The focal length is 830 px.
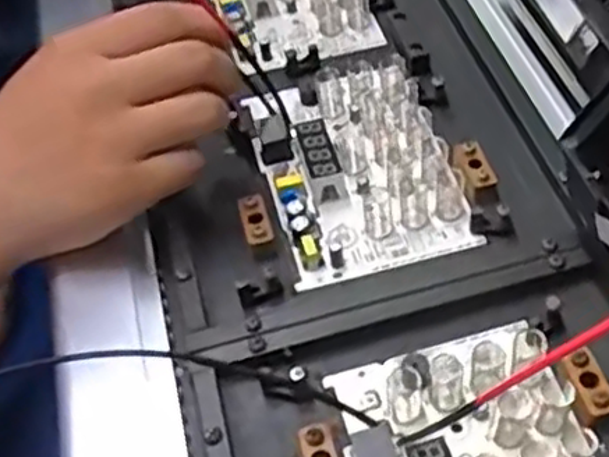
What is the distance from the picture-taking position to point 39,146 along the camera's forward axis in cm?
36.8

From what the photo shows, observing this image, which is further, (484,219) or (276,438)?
(484,219)

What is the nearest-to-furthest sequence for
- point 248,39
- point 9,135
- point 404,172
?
point 9,135
point 404,172
point 248,39

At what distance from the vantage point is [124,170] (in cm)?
36.0

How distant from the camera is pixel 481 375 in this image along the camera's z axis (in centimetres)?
33.3

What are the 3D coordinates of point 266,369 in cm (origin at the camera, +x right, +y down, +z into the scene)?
(-1.5, 5.9, 34.9)

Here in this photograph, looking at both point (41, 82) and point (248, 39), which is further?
point (248, 39)

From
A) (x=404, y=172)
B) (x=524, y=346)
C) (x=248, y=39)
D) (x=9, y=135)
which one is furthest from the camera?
(x=248, y=39)

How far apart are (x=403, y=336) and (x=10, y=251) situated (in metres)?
0.177

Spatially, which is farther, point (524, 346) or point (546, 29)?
point (546, 29)

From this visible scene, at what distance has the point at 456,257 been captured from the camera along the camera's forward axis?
1.254ft

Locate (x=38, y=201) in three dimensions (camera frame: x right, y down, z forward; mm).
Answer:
(-113, -12, 369)

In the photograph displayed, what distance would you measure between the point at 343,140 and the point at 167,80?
0.333ft

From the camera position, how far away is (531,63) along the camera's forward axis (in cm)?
46.2

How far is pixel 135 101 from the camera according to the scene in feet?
1.192

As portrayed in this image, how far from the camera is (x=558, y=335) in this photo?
34.5 cm

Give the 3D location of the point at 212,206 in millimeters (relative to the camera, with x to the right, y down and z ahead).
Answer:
(-46, -11, 432)

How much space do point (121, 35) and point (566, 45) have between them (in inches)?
8.28

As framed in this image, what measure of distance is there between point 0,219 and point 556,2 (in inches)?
11.27

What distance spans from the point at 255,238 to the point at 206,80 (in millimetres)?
75

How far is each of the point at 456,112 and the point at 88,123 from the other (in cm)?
19.6

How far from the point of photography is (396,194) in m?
0.407

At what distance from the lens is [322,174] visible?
404 millimetres
